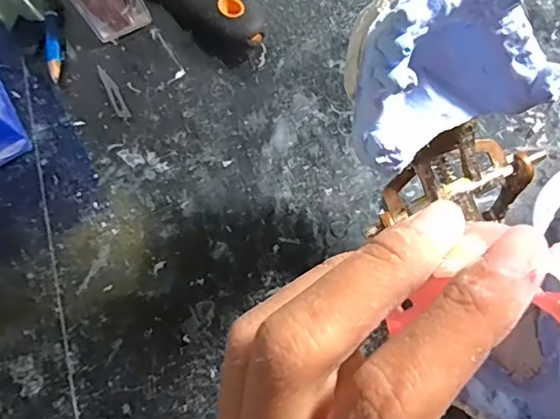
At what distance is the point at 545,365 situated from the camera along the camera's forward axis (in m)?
0.21

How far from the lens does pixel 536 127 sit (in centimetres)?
25.5

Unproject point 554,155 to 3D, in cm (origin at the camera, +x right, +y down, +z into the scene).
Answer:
(14.0, -2.7, 25.1)

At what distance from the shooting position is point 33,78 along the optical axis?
0.32 metres

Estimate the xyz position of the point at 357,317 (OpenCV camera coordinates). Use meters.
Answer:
(0.015, 0.020, 0.099)

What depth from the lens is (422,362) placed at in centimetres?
8.9

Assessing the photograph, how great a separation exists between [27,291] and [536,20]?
30.6 cm

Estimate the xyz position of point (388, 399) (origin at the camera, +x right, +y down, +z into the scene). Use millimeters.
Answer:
(18, 31, 88)

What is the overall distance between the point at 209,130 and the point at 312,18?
0.09m

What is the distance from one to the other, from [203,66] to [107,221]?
0.10 metres

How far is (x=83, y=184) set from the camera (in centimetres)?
28.9

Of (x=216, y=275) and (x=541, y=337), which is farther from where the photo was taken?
(x=216, y=275)

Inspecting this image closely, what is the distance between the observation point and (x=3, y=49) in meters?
0.33

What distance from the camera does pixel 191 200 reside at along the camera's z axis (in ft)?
0.90

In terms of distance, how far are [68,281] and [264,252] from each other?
96 millimetres

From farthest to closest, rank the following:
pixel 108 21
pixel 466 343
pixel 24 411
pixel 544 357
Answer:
pixel 108 21, pixel 24 411, pixel 544 357, pixel 466 343

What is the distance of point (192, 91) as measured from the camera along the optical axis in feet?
0.98

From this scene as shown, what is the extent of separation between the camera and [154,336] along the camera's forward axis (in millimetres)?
257

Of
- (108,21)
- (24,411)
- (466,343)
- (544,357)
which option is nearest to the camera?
(466,343)

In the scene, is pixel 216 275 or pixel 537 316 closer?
pixel 537 316

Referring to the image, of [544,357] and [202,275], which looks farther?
[202,275]

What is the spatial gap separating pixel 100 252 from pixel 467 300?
221mm

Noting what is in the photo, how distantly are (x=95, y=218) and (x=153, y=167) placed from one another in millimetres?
38
